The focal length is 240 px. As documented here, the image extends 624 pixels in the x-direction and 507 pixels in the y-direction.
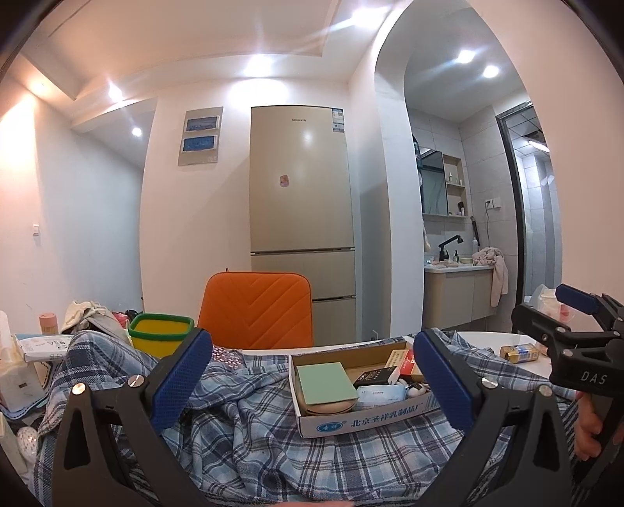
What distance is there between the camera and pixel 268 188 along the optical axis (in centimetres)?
113.2

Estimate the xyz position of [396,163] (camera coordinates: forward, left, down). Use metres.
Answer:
(1.321, -0.523, -0.590)

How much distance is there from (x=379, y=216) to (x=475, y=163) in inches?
54.66

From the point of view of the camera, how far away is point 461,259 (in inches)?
72.52

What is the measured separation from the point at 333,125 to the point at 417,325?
51.18 inches

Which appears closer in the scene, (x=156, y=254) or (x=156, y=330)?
(x=156, y=330)

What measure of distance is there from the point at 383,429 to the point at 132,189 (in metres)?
3.878

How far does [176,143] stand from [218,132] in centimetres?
35.7

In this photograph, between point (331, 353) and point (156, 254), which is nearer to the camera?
point (331, 353)

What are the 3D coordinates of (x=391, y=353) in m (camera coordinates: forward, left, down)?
(0.395, -0.146, 0.168)

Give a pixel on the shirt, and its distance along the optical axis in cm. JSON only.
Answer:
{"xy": [254, 437], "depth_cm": 21.9}

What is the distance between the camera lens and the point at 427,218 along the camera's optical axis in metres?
1.834

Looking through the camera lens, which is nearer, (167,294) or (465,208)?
(167,294)

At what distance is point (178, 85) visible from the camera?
4.762ft

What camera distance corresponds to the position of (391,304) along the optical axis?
1337 mm

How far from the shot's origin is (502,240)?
1586mm

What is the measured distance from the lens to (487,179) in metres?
1.672

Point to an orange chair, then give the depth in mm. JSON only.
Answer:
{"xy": [257, 310], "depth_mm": 632}

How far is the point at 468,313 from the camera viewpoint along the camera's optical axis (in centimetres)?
145.4
